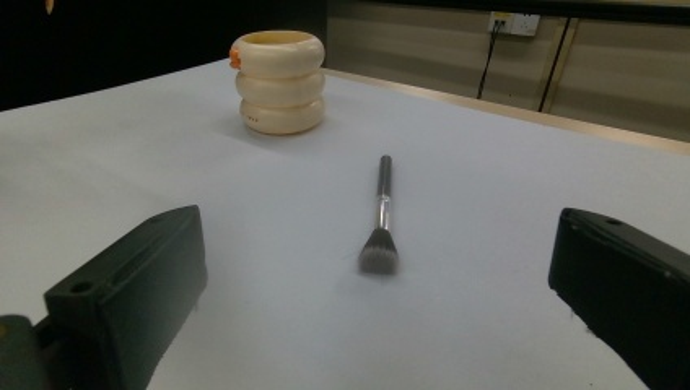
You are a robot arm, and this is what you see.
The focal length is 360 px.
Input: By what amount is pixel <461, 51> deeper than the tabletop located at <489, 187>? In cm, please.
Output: 114.2 cm
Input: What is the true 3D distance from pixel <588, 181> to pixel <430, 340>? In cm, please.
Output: 23.8 cm
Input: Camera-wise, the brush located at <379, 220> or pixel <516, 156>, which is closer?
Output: The brush located at <379, 220>
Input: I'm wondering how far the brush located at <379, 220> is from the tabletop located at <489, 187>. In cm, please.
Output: 11.6 cm
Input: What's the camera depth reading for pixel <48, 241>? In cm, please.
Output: 26.0 cm
